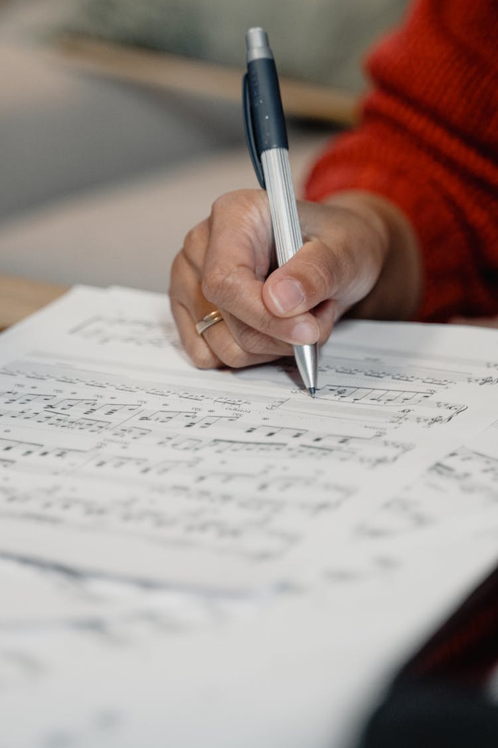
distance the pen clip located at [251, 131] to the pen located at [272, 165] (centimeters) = 2.2
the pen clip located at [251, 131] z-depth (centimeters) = 48.6
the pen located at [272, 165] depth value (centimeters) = 47.1
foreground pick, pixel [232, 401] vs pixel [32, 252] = pixel [232, 401]
